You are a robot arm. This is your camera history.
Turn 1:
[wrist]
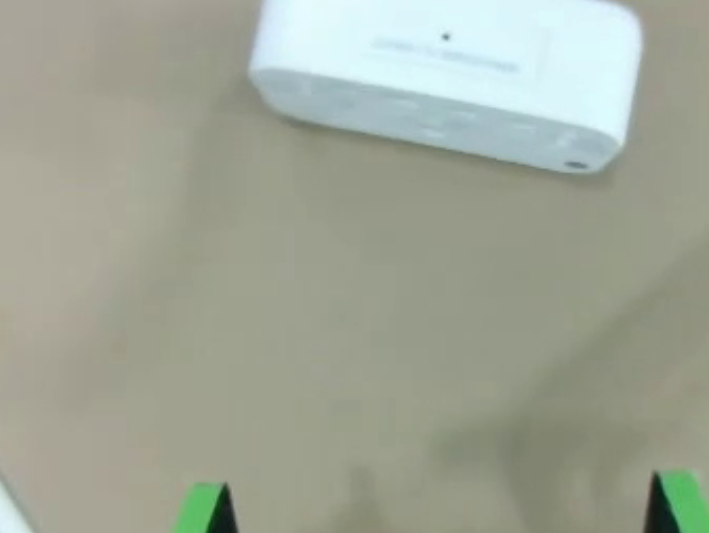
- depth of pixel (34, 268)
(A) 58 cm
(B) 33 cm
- B
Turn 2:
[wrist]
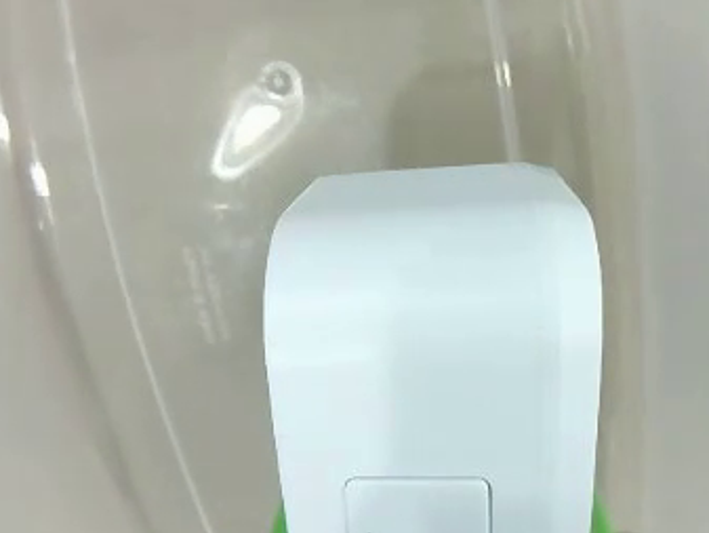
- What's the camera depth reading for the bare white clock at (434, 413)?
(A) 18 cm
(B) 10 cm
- B
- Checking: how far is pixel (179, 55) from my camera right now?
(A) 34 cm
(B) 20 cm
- B
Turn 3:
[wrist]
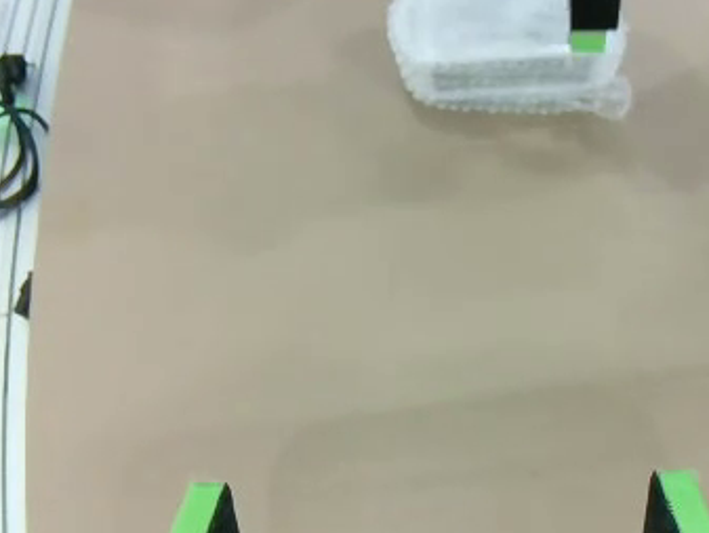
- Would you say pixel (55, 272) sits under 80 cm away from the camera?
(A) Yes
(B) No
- A
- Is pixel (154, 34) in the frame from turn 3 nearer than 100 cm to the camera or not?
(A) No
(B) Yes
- B
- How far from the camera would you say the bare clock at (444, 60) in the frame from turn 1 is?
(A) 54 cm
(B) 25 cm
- B
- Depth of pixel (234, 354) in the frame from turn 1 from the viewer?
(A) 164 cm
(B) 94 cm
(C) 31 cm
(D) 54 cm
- C
